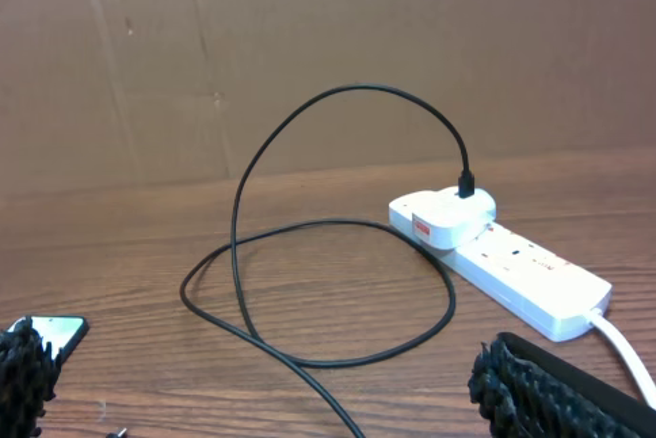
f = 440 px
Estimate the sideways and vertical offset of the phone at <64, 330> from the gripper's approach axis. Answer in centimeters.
18.6 centimeters to the left, 19.8 centimeters down
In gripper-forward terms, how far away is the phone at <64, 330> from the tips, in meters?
0.225 meters
